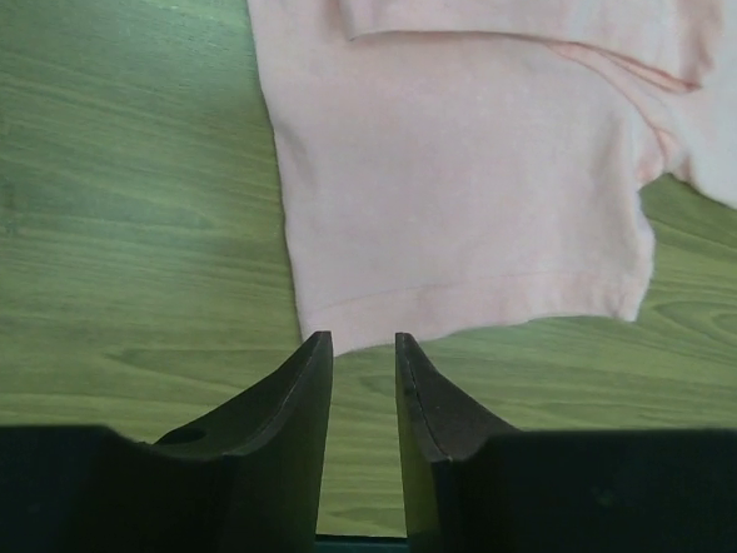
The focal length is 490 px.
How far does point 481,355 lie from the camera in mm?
268

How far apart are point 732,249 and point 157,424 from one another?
33.0cm

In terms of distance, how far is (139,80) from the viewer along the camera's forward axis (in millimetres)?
193

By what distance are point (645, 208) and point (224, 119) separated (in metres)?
0.214

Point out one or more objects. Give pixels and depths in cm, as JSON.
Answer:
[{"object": "sleeve hem", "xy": [479, 305], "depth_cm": 25.2}]

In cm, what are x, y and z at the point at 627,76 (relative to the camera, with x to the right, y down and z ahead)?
(12.0, -9.2, 22.2)

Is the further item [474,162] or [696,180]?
[696,180]

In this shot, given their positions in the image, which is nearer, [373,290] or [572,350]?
[373,290]

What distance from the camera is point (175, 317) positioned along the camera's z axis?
23.0 centimetres

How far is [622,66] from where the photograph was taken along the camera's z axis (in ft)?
0.725

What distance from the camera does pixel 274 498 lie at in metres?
0.073

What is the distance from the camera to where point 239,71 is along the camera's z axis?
19.8cm

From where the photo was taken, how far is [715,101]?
235 millimetres

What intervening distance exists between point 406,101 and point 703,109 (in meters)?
0.151

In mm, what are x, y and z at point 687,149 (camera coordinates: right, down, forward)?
(160, -64, 240)

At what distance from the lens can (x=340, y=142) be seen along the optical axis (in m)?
0.214

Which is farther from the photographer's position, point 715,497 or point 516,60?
point 516,60

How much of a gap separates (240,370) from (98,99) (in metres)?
0.134
